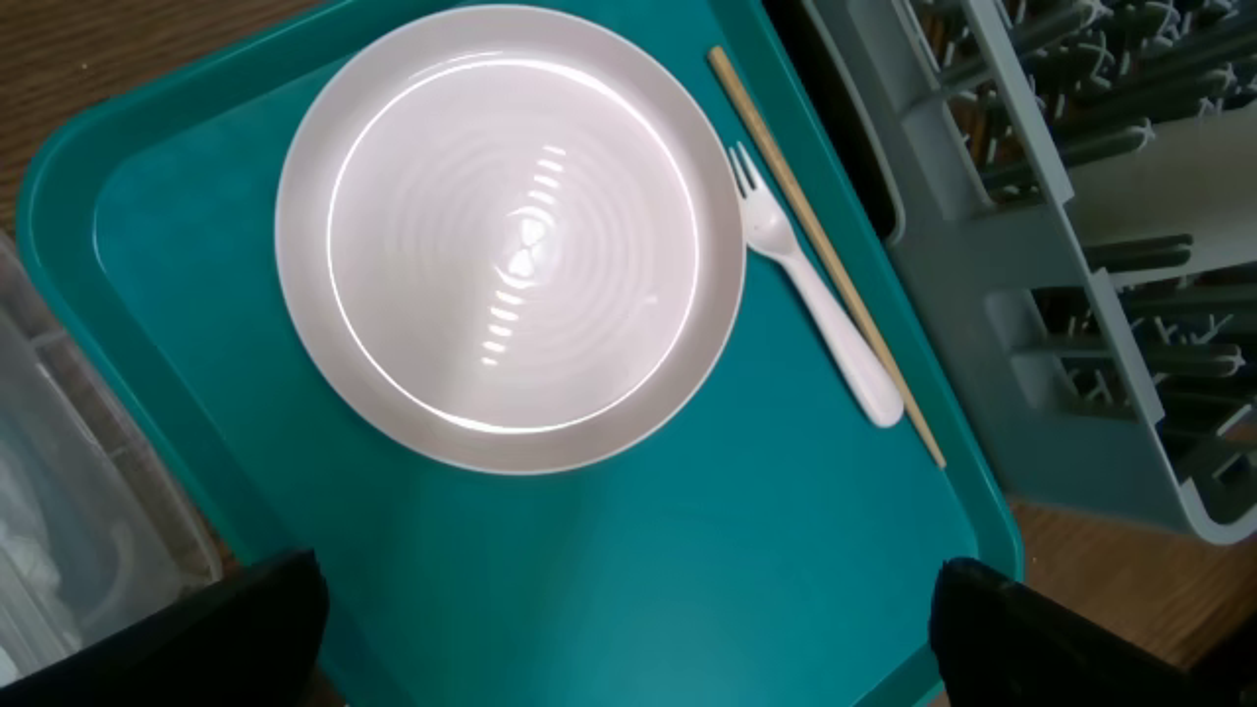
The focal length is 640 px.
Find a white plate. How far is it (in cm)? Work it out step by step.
Location: (513, 254)
Opposite edges: (277, 239), (741, 239)
Size in the image = 741 - 277 = 464 px
True size ≈ 18.4 cm
Distance = focal length · true size / size in the image = 640 · 18.4 / 464 = 25.4 cm
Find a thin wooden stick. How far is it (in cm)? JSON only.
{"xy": [717, 57], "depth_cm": 28.9}
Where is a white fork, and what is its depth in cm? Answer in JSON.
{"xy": [766, 224], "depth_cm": 29.7}
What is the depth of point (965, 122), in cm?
25.1
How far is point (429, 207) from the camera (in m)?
0.258
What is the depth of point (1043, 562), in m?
0.361
